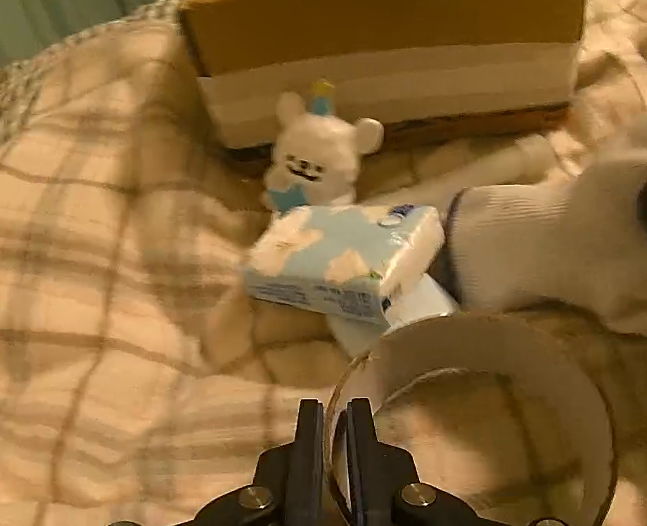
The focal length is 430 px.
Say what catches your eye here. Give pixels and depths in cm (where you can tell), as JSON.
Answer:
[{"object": "white plush toy", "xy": [319, 151], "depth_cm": 20.2}, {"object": "blue-and-white tissue pack", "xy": [346, 257], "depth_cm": 15.7}, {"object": "clear tape roll", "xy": [487, 385]}, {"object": "open cardboard box", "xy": [388, 31], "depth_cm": 18.7}]

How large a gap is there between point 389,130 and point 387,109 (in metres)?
0.02

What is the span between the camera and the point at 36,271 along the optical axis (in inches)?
7.49

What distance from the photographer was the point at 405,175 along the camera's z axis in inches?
9.36

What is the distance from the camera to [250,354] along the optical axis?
0.19m

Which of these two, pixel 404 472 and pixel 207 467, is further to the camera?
pixel 207 467

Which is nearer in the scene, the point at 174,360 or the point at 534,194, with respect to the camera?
the point at 534,194

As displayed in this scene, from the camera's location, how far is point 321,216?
188mm

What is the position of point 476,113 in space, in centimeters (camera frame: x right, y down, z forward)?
(8.7, -8.7, 22.7)

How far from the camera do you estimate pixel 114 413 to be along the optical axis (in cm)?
16.3

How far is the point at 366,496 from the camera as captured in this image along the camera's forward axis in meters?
0.08

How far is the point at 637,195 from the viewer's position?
0.338 ft

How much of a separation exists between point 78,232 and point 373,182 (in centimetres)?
16.6

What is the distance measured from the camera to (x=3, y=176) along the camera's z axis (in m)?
0.20

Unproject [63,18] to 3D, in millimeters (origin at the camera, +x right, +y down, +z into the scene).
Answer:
(-975, -951, 1231)

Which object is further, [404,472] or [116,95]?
[116,95]

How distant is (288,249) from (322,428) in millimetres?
87

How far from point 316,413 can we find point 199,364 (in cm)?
11.2
